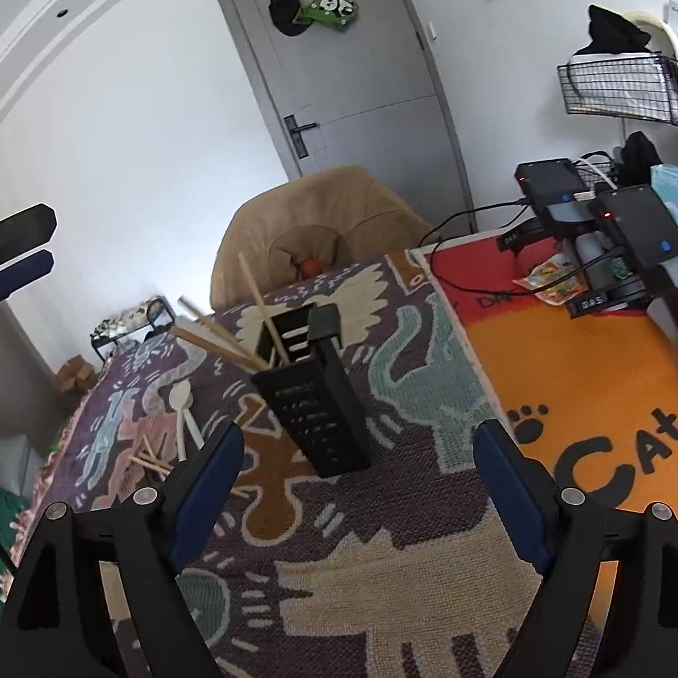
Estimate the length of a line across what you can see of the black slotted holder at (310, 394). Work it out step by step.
True size ≈ 14.0 cm
Edge pixels: (286, 312), (329, 476)
Size in the image = √((329 − 286)² + (476 − 312)²) = 170 px
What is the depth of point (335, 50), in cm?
125.6
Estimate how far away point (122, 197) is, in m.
1.57
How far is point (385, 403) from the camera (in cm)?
32.7
